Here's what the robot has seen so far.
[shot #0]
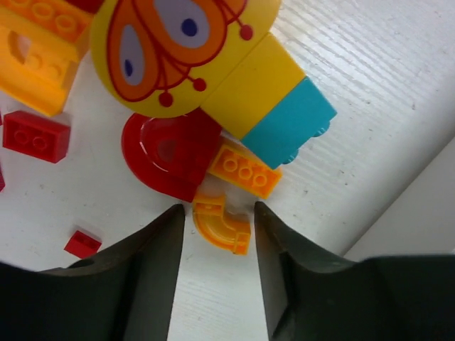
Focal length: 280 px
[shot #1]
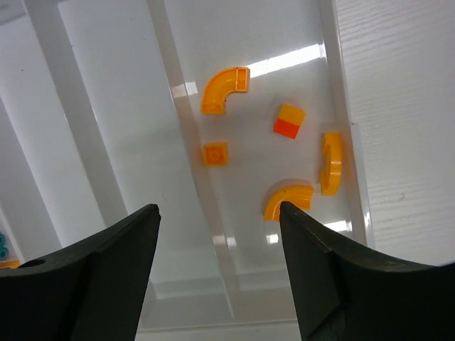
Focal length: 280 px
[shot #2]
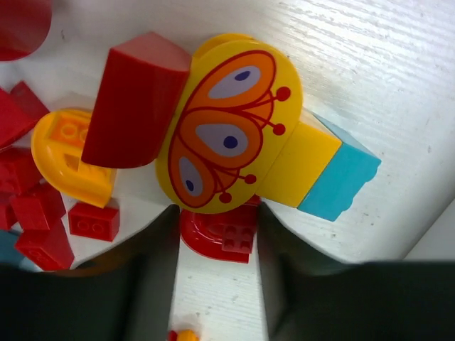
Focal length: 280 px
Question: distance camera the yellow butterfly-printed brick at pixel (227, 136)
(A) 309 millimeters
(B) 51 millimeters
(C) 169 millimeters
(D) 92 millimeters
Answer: D

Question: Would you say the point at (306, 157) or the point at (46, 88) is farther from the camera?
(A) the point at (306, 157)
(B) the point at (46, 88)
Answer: B

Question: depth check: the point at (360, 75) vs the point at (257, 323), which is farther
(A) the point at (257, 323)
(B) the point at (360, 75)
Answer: A

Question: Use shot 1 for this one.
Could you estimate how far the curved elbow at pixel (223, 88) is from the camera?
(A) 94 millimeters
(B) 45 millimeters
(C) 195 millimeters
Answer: C

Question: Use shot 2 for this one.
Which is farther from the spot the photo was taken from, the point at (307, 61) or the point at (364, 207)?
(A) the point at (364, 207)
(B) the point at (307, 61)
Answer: A

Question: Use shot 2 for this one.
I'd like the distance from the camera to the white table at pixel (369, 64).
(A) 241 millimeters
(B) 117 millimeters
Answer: B

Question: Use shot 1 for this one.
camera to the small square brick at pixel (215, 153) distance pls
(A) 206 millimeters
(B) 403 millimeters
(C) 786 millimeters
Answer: A

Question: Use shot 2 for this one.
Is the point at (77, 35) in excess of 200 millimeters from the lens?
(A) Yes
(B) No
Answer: B

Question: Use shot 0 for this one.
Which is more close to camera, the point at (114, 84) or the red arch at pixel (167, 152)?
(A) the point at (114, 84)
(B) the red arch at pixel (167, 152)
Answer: A

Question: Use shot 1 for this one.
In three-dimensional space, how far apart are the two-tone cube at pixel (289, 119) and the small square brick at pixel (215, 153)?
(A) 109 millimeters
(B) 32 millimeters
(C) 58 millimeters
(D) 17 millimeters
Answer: C

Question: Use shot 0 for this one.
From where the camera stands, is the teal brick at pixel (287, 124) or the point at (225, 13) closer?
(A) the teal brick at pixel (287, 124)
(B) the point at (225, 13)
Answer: B

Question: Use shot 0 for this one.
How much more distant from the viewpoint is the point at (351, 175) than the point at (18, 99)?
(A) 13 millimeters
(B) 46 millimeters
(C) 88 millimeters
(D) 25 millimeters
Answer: D

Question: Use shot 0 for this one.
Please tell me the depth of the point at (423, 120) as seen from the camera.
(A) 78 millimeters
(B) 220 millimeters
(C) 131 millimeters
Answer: C

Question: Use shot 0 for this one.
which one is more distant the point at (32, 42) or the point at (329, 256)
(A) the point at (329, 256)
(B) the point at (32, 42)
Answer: B

